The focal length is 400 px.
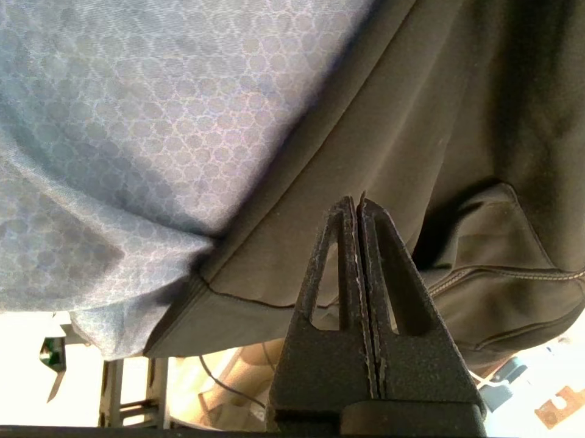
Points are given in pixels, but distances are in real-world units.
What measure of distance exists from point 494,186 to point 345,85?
13.3 cm

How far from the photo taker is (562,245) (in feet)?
0.722

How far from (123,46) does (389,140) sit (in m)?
0.108

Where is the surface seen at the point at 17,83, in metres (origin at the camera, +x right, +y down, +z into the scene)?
(-0.088, -0.044, 0.134)

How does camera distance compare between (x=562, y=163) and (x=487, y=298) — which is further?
(x=487, y=298)

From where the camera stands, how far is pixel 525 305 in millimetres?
357

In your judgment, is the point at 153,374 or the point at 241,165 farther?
the point at 153,374

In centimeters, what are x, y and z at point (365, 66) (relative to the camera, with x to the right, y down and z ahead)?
(2.8, -5.9, 15.0)

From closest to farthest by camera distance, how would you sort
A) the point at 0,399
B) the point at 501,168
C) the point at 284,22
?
the point at 284,22, the point at 501,168, the point at 0,399

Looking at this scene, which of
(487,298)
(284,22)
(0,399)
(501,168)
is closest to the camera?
(284,22)

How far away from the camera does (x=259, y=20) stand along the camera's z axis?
142 millimetres

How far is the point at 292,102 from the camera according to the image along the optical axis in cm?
16.5

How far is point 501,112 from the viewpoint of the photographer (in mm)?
188

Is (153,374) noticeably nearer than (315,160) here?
No

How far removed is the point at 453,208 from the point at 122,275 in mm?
192

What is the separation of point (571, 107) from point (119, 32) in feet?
0.573

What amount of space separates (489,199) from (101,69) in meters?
0.213

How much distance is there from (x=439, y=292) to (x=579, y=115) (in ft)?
0.733

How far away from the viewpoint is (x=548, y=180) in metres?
0.192

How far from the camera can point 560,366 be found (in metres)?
1.415

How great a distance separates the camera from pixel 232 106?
157 millimetres

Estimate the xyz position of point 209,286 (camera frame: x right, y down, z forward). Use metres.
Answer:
(-0.039, 0.032, 0.193)

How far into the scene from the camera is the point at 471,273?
33.1cm
